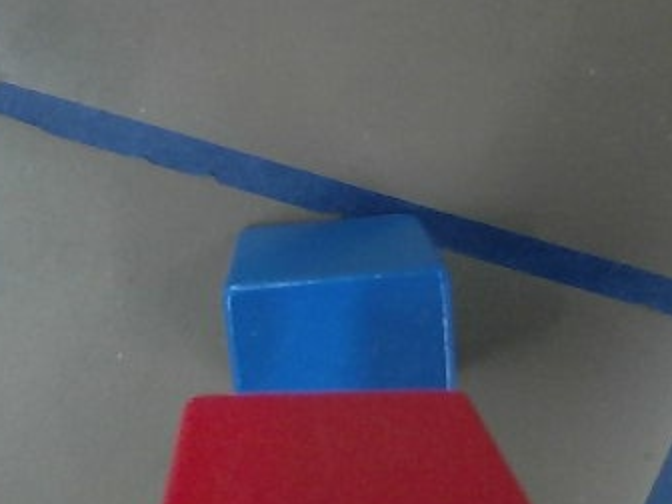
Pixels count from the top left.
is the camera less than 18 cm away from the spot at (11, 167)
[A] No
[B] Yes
[A]
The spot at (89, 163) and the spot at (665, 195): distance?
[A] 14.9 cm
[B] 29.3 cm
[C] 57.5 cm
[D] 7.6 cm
[A]
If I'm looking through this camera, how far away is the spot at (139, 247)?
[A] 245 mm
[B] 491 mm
[A]
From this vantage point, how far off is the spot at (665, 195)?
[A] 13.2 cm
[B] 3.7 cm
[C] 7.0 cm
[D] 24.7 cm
[D]
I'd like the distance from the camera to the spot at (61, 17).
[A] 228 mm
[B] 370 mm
[A]
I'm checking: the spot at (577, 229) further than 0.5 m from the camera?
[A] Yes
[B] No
[B]
